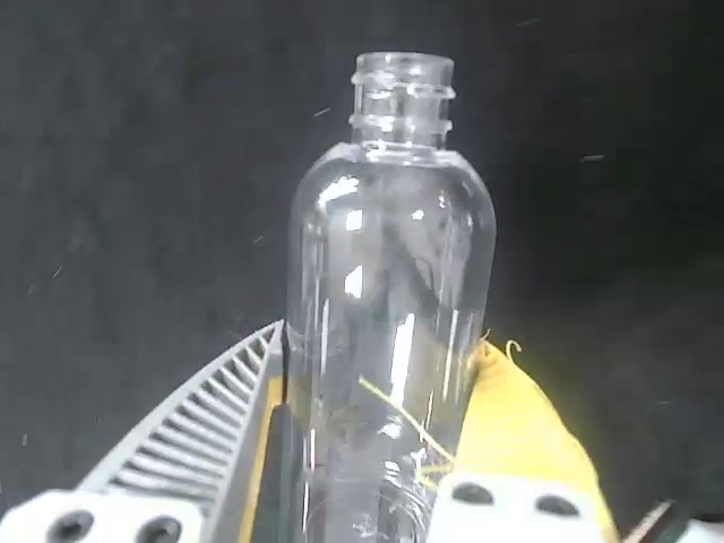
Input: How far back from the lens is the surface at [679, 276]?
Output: 0.135 metres
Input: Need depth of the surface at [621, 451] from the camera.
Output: 0.150 metres
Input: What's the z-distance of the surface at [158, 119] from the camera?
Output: 0.178 metres
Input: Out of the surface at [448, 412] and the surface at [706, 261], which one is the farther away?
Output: the surface at [706, 261]
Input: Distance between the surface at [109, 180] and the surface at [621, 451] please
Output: 0.193 metres
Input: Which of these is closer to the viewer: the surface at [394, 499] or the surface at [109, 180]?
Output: the surface at [394, 499]
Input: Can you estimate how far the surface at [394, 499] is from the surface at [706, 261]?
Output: 0.100 metres
